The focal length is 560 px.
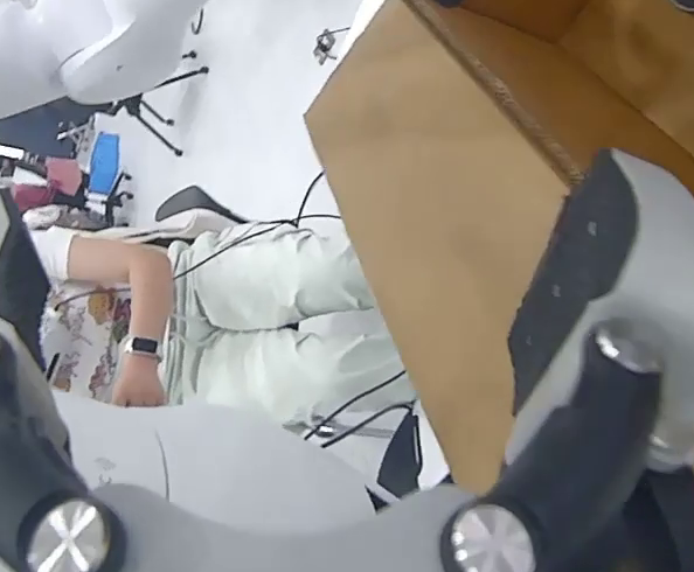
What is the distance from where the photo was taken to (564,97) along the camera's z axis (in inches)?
13.18

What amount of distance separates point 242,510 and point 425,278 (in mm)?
190

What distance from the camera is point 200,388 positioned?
1.053m

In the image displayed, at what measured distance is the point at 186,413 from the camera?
0.414 meters

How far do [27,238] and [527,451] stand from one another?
3.59 inches

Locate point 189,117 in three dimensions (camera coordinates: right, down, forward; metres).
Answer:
(-1.015, -1.032, 3.309)

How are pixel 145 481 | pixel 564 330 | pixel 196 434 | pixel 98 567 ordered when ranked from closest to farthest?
pixel 98 567 < pixel 564 330 < pixel 145 481 < pixel 196 434

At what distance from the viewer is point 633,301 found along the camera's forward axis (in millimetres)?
81

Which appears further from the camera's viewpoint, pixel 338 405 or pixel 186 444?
pixel 338 405

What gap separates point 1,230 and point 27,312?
1.6 centimetres

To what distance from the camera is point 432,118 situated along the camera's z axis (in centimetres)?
31.9

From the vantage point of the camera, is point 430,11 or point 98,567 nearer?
point 98,567

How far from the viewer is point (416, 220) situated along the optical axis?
32.0cm

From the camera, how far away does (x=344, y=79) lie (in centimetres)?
39.8

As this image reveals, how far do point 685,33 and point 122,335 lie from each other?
3.314ft

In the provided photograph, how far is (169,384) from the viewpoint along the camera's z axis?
1.073 m

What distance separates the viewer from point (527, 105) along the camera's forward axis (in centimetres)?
28.6

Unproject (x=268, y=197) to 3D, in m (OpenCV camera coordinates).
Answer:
(-0.354, -0.361, 2.314)

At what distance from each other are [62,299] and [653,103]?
98.3cm

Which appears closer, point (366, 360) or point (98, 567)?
point (98, 567)

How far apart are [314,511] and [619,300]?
37.5cm

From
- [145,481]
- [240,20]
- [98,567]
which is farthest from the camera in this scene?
[240,20]

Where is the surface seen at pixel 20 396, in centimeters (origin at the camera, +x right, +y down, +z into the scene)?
(-4.5, 1.5, 7.6)
